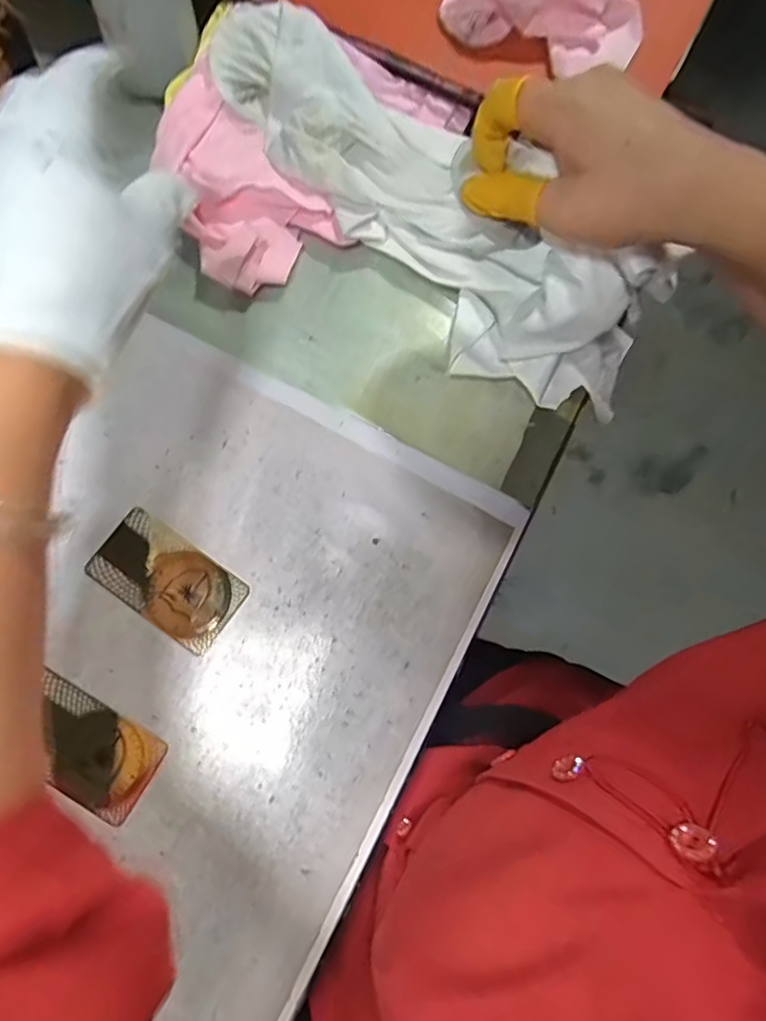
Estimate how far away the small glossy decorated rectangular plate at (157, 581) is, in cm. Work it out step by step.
Opposite edges: (107, 537), (225, 624)
Physical size ≈ 8.5 cm
Size in the image = √((225 - 107)² + (624 - 537)²) = 147 px
Focal length ≈ 570 px
Depth = focal length · physical size / size in the image = 570 · 8.5 / 147 = 33.0 cm
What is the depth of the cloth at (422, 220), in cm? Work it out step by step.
Opposite edges: (208, 57), (629, 351)
Physical size ≈ 31.7 cm
Size in the image = √((629 - 208)² + (351 - 57)²) = 513 px
Depth = focal length · physical size / size in the image = 570 · 31.7 / 513 = 35.2 cm
